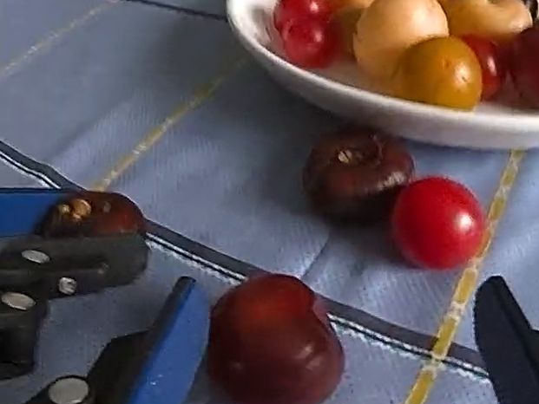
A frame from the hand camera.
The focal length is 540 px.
With the camera held level facing south, which way from centre lies the red cherry tomato near (x=436, y=219), west or east?
West

Is the strip of image to the left of the white plate near (x=503, y=129) narrower than the strip to its right?
No

After releasing the red cherry tomato near (x=436, y=219), which way in the camera image should the wrist move to get to the small red fruit near (x=272, y=341), left or right?
Left

After flipping this image so left swaps with right, is the white plate near (x=503, y=129) on the left or right?
Left

